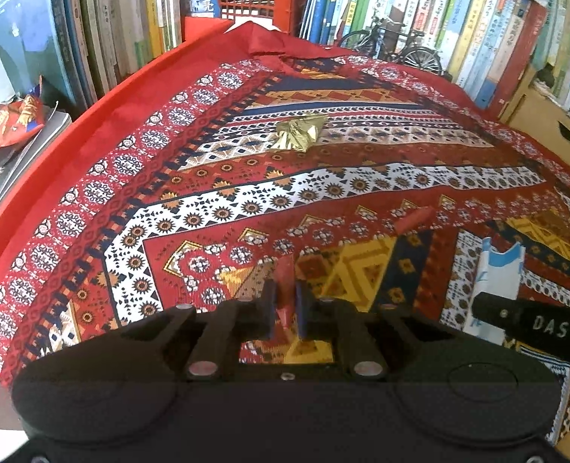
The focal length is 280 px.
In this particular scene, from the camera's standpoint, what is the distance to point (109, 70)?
0.30m

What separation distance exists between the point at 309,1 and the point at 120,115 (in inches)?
12.93

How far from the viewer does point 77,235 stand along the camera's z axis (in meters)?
0.20

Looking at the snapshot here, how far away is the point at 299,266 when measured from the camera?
0.683 ft

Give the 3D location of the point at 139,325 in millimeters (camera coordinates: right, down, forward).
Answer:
(-47, 31, 78)

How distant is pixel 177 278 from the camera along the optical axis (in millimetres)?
198

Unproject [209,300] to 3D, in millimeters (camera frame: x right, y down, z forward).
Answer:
(-54, 50, 192)

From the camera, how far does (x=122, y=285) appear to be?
7.50 inches

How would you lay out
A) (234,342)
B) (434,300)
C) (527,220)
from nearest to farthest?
(234,342), (434,300), (527,220)

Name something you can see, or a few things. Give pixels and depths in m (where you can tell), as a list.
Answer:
- patterned cloth (222, 192): 0.234 m
- thin red scrap (285, 278)

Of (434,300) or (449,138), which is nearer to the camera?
(434,300)

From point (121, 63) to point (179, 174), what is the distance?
0.876ft

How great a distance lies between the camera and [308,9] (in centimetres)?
34.1

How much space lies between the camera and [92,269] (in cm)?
19.2

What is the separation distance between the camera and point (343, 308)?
0.10m

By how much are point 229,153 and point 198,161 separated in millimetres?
31

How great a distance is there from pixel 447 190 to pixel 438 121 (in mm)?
136

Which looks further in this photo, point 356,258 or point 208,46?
point 208,46
